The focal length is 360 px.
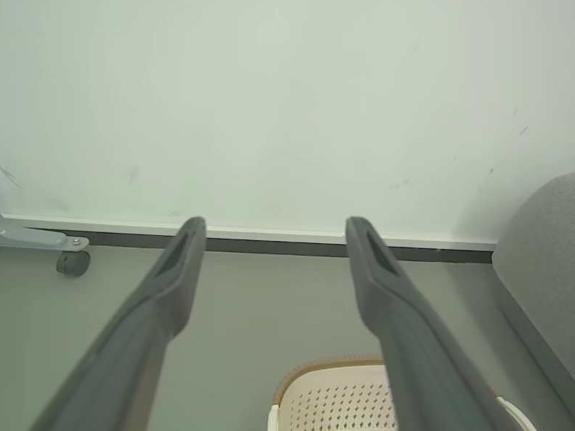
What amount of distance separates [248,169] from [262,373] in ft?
1.27

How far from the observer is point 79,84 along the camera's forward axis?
0.61 m

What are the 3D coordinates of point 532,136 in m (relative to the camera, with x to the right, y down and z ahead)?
(0.498, -0.161, 0.723)

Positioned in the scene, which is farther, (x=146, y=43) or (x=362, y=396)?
(x=146, y=43)

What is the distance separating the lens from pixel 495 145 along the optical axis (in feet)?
2.39

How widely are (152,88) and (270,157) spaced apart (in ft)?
0.83

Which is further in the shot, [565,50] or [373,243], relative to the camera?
[565,50]

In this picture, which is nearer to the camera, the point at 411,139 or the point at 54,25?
the point at 54,25

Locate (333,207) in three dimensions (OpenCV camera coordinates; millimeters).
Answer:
(102, -19, 782)

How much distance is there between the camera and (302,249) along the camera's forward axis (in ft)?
2.78

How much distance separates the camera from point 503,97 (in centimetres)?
67.7

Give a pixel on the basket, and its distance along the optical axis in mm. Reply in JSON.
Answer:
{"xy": [331, 412], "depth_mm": 509}

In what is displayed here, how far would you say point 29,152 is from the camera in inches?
26.37

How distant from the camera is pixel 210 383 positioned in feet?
1.87

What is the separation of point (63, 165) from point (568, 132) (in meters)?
1.03

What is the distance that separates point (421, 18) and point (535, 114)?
1.019 ft

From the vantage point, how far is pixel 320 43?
1.992ft

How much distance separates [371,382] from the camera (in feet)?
1.61
